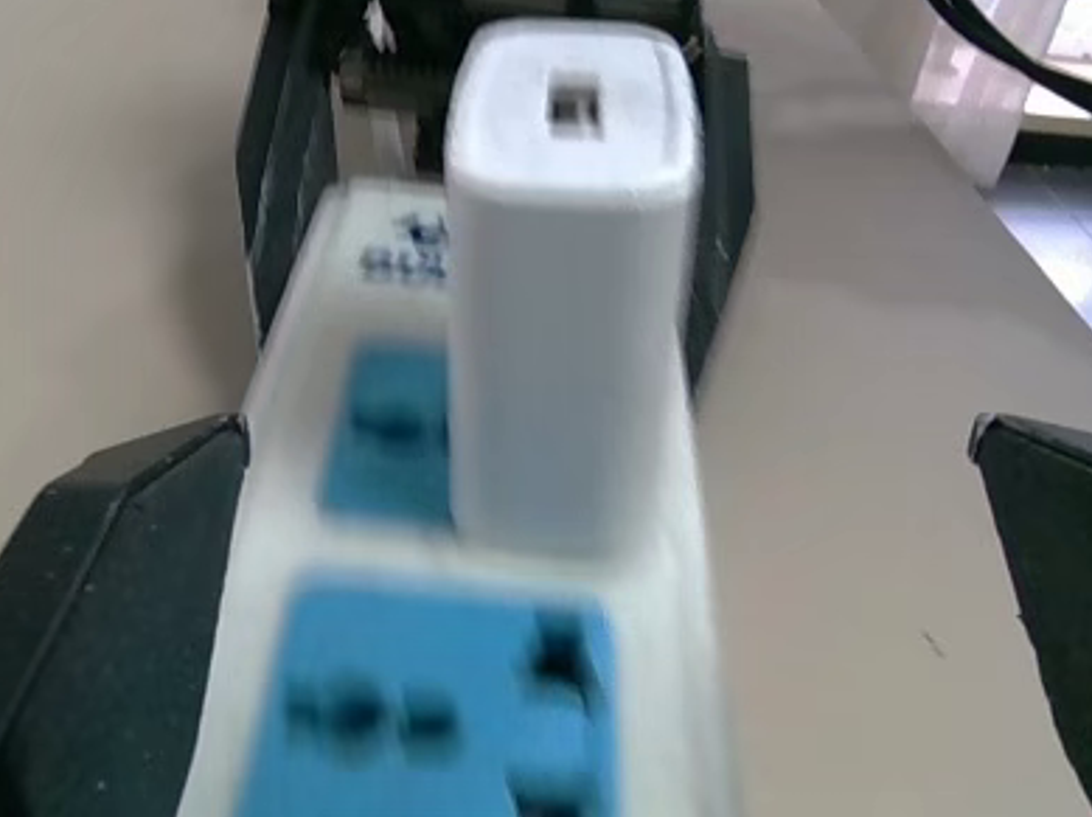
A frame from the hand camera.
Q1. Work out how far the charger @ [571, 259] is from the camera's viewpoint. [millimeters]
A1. 107 mm or so.

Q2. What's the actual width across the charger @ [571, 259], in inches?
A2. The charger @ [571, 259]: about 0.9 in.

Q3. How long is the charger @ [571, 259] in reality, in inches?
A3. 2.4 in or so.

